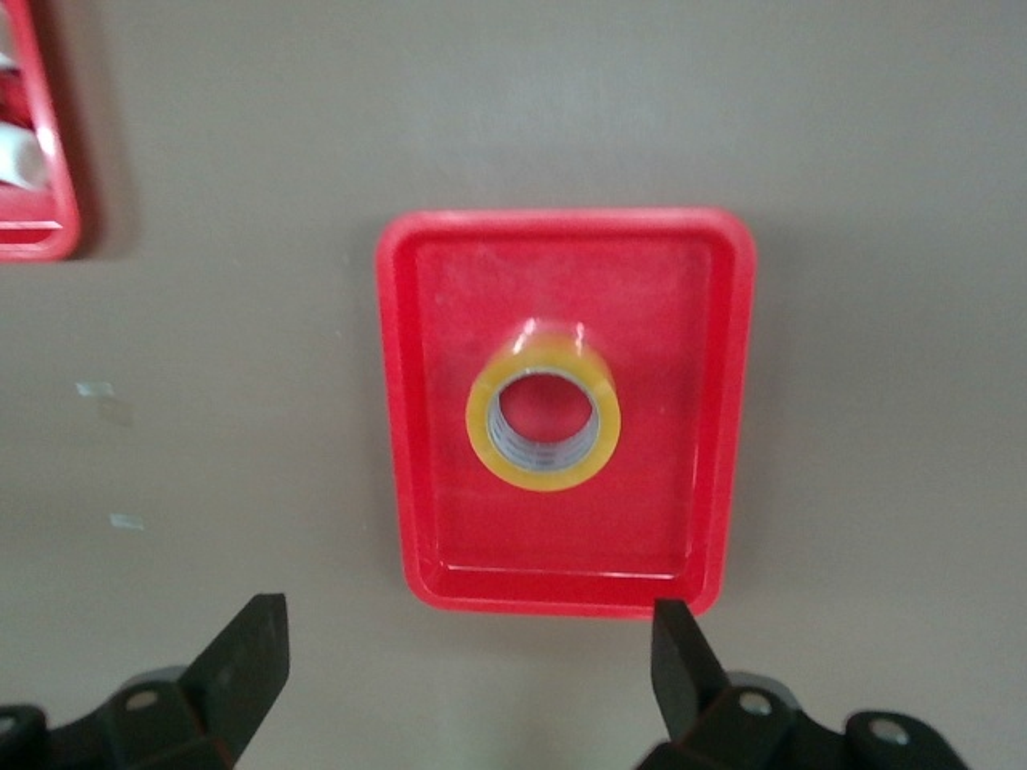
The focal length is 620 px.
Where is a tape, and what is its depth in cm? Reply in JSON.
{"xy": [539, 466], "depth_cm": 47.1}
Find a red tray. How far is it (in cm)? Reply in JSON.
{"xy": [653, 279], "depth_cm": 45.5}
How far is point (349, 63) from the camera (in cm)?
43.0
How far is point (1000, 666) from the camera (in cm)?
53.2
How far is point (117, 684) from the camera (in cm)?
64.7
